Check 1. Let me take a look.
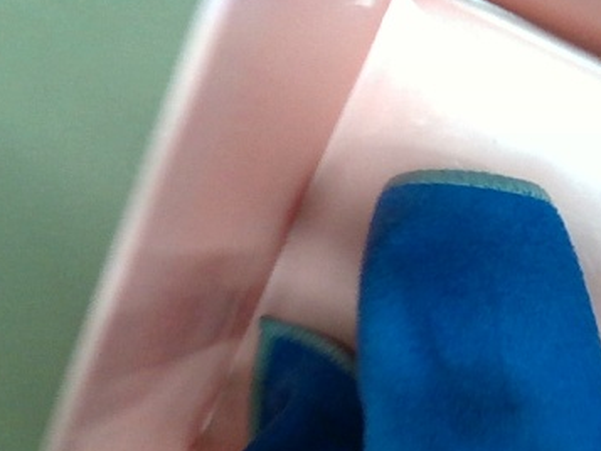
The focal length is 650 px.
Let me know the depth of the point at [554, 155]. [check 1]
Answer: 214 mm
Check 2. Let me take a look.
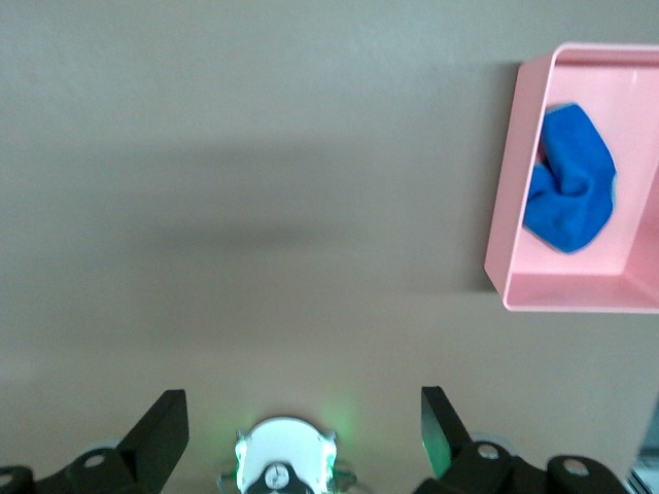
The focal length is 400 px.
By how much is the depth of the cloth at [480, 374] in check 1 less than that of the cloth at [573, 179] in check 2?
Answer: 324 mm
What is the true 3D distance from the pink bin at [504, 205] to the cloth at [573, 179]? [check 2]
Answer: 88 mm
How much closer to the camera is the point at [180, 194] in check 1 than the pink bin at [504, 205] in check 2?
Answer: 388 mm
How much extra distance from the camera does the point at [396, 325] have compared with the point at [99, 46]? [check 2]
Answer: 152 mm
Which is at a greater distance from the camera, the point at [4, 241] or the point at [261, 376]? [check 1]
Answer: The point at [4, 241]
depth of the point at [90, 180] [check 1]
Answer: 269 mm
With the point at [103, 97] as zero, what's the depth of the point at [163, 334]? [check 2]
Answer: 136 mm
